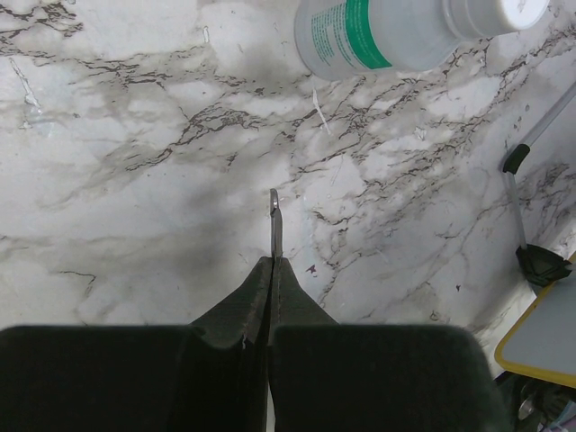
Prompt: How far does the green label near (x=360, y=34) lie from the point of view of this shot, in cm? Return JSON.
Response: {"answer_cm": 13.8}

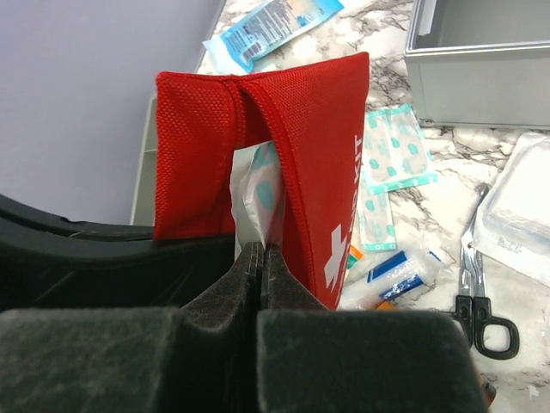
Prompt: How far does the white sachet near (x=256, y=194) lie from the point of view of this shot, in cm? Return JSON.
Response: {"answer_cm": 13.0}

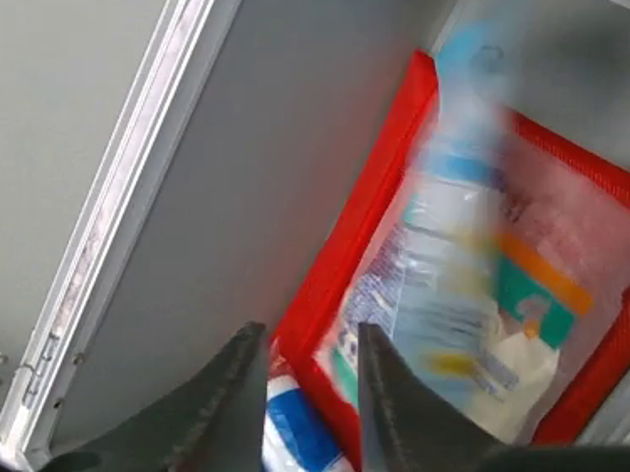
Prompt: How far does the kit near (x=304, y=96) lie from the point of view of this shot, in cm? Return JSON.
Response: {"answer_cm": 24.2}

